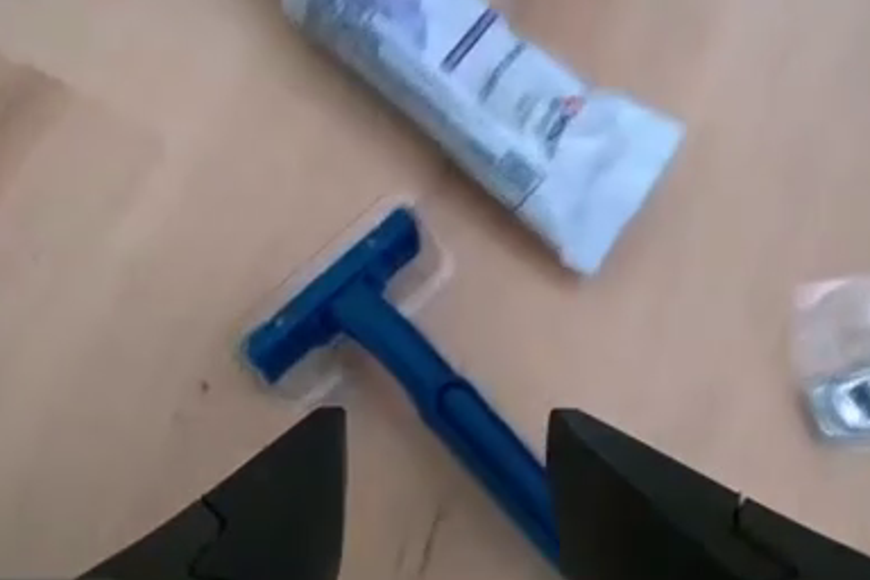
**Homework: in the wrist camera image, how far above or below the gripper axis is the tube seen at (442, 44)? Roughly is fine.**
2 inches up

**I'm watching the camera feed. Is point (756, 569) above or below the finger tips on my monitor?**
Below

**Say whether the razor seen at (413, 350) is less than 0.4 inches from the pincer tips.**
No

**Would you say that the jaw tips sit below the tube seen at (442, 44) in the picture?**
Yes

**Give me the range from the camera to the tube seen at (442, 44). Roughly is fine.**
5 inches

